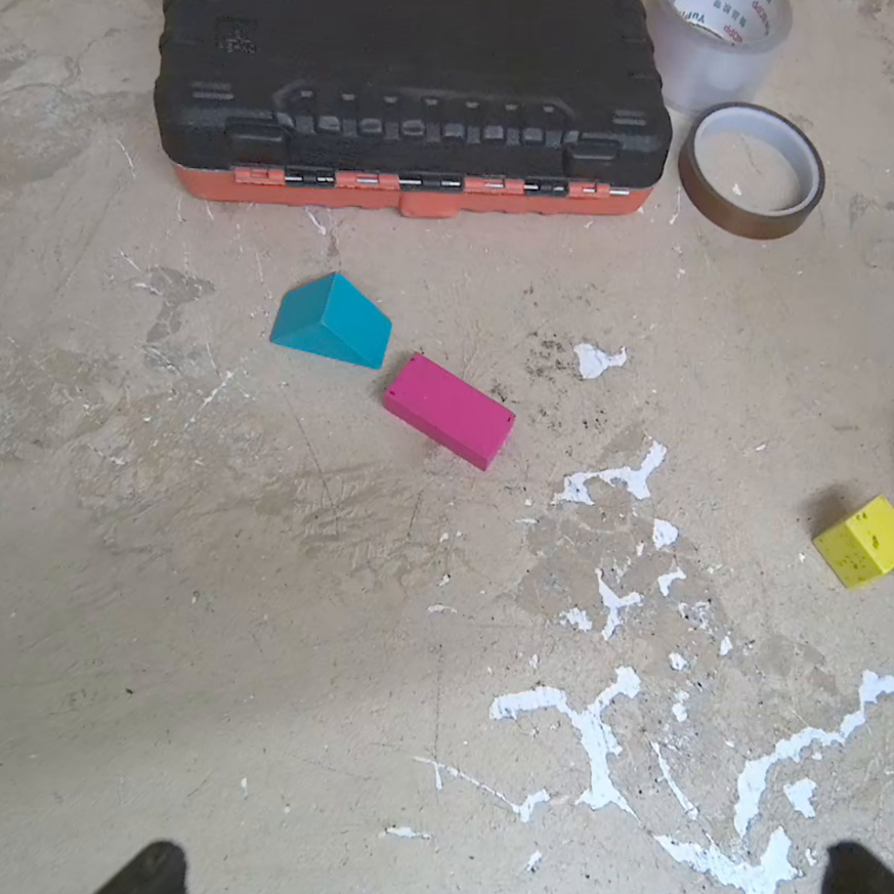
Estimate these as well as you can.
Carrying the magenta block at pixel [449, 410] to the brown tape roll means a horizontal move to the right in the frame.
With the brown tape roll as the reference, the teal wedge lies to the left in the picture.
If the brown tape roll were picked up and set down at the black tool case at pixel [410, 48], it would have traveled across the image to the left.
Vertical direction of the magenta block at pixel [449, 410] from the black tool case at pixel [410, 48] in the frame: down
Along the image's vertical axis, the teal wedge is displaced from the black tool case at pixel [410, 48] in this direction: down.
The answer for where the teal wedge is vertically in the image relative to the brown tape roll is down.
